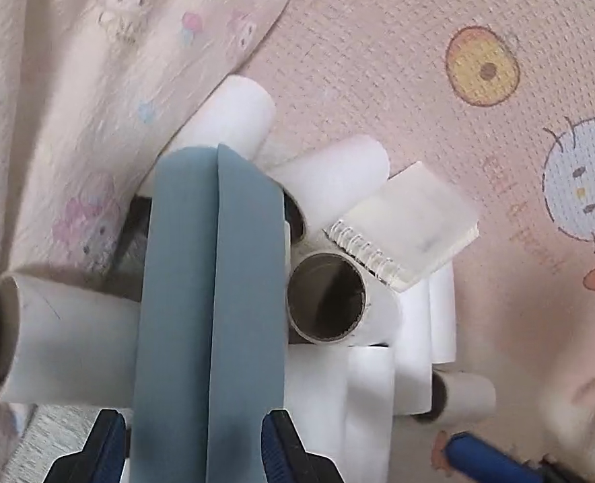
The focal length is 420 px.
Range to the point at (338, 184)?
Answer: 0.265 m
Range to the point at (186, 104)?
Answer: 0.200 m
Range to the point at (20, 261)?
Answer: 0.129 m
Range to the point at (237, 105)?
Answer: 0.226 m
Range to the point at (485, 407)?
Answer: 0.335 m
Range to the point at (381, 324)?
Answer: 0.250 m
